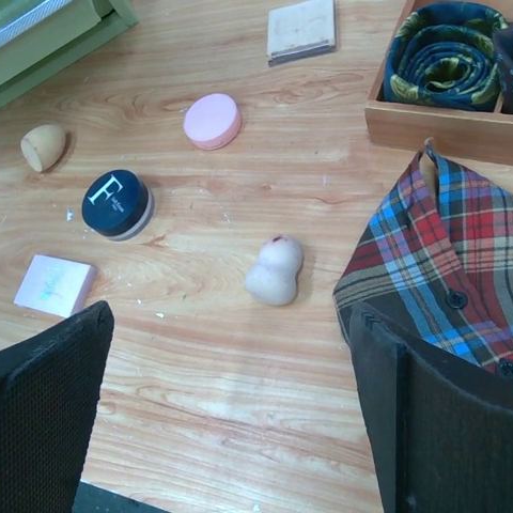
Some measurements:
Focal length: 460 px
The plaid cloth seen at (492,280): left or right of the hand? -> right
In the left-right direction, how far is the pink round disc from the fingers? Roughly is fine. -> 31 mm left
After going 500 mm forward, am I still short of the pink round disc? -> no
